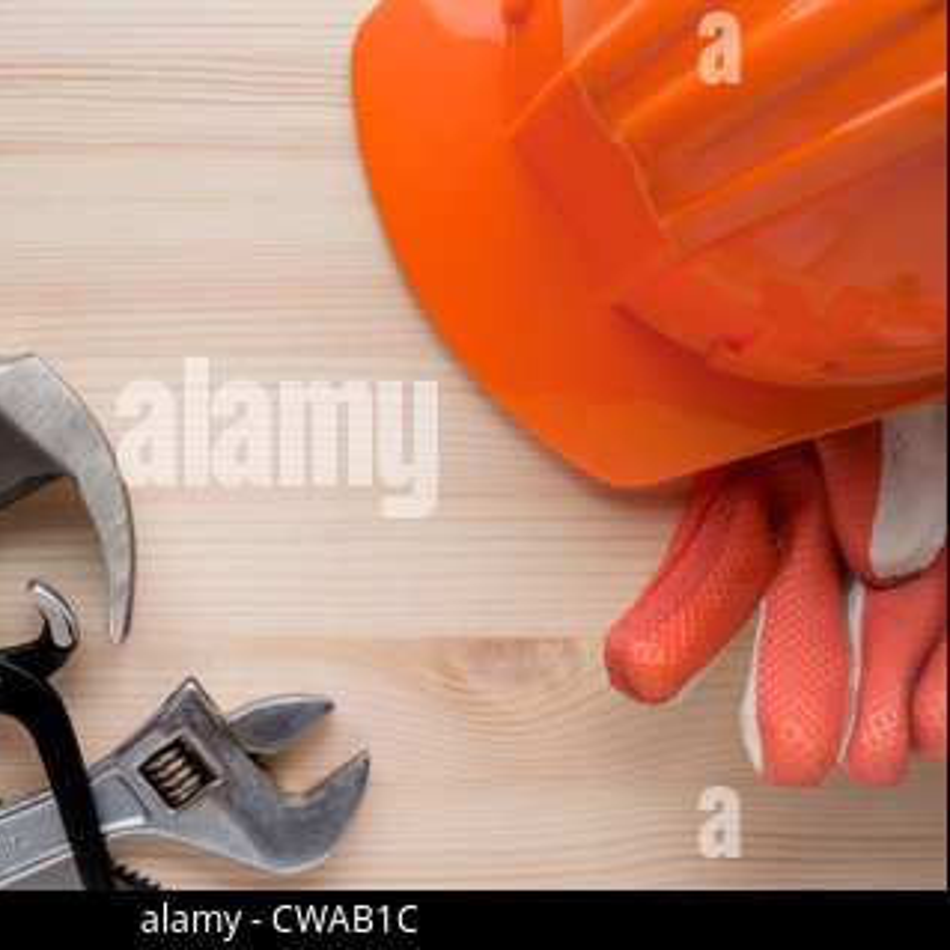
**Question:** Tell me how far it is between the adjustable wrench seen at (174,799) and the red glove fingers seen at (799,638). In cm, please. Return JSON.
**Answer:** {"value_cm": 21.3}

**Question:** closer one? the point at (713,34) / the adjustable wrench
Return JSON.
**Answer:** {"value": "point at (713,34)"}

**Question:** Depth reading at the pliers in cm? Return JSON.
**Answer:** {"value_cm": 61.4}

**Question:** Is the camera more than 24 cm away from the red glove fingers seen at (799,638)? Return JSON.
**Answer:** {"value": true}

**Question:** Tell me how far into the scene the point at (55,153) sits, measured from the camera. In cm, please. Return JSON.
**Answer:** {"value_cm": 62.6}

**Question:** What depth does the camera see the point at (61,534) at in cm? Return JSON.
**Answer:** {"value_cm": 63.3}

